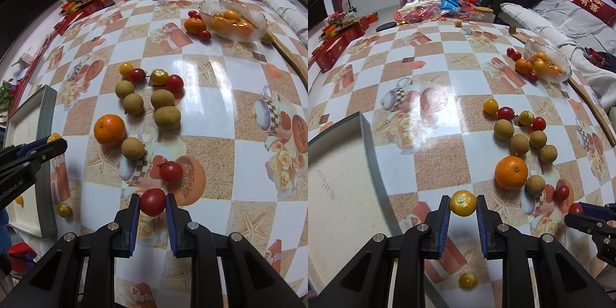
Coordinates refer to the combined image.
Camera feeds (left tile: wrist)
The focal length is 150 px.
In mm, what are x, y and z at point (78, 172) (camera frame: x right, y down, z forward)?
(-110, 25, 192)

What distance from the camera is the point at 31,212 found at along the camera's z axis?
0.682ft

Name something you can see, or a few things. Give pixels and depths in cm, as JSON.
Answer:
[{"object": "red tomato", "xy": [152, 201], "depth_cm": 10.9}]

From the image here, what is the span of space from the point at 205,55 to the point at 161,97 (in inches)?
4.32

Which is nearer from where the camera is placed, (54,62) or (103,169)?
(103,169)

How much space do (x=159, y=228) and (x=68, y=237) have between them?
114mm

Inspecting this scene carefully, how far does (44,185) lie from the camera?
0.19m

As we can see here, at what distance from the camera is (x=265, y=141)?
134mm

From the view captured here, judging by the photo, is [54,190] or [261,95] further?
[54,190]

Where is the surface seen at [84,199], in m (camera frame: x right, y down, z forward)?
(-0.098, 0.063, 0.182)

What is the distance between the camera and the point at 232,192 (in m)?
0.14

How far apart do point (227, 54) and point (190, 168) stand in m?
0.18

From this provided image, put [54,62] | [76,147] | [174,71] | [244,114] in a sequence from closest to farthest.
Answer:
1. [244,114]
2. [174,71]
3. [76,147]
4. [54,62]

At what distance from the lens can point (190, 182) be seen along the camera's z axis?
5.92 inches

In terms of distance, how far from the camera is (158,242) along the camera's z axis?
14.6 centimetres

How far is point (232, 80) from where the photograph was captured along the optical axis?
0.16 meters

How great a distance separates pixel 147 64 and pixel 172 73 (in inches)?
1.85

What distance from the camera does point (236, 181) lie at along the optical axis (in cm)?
13.7
